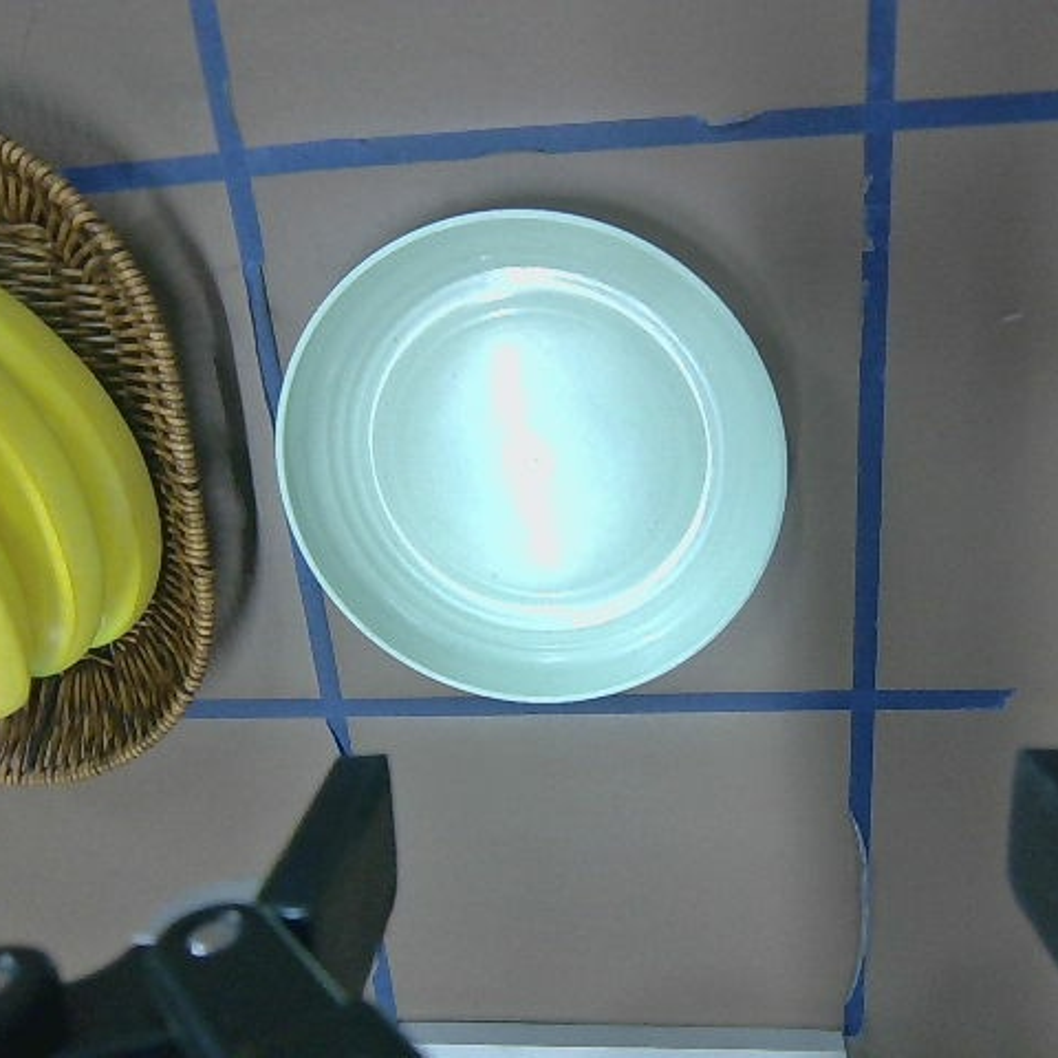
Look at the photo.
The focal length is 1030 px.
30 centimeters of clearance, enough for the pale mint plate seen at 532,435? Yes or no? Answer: yes
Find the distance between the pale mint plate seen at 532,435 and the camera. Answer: 0.408 meters
